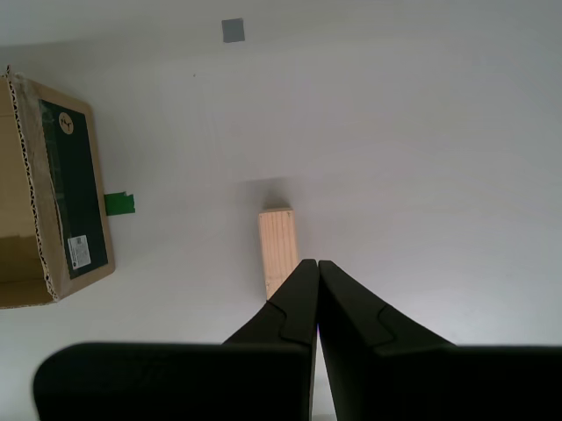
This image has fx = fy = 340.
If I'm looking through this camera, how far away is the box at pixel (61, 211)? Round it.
12 in
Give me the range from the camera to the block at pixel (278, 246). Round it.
14 in
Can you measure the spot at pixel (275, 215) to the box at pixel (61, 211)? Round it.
8 in
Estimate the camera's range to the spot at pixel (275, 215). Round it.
14 in
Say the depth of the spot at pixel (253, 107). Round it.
16 in
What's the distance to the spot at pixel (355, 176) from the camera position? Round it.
16 in
